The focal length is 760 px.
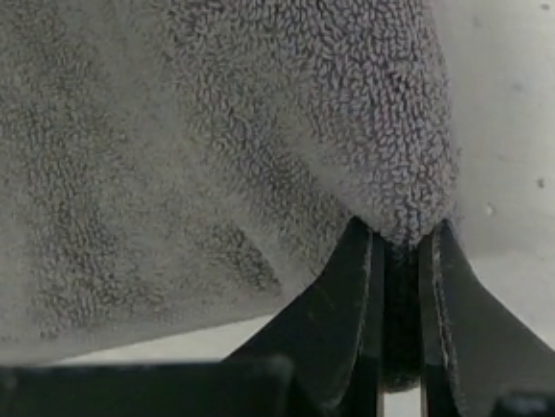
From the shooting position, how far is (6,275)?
18.2 centimetres

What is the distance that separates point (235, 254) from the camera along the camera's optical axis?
166mm

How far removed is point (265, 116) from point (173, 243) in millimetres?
41

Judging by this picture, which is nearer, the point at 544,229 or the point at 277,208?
the point at 277,208

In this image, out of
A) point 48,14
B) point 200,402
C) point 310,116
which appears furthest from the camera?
point 48,14

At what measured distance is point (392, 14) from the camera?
0.128m

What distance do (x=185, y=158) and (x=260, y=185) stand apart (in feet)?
0.066

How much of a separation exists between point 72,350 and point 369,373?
116 millimetres

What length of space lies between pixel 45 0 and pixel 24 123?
0.027 meters

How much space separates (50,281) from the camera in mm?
179

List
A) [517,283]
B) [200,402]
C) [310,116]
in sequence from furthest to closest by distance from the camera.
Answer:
1. [517,283]
2. [310,116]
3. [200,402]

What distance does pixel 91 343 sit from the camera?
0.180m

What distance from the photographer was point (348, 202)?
13.4cm

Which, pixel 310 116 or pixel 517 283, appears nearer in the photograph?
pixel 310 116

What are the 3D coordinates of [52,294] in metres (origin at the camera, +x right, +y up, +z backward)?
(-0.048, -0.019, -0.179)

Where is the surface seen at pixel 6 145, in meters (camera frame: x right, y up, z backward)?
(-0.058, 0.014, -0.176)

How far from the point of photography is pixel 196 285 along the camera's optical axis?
17.2 centimetres

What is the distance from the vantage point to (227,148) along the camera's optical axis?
15.1 centimetres

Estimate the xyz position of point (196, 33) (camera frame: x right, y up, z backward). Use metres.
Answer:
(-0.015, 0.033, -0.144)

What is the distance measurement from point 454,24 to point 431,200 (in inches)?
2.46

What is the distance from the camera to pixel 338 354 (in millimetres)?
83

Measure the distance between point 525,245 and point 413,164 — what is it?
0.229 ft

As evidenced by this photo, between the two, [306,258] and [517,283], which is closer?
[306,258]
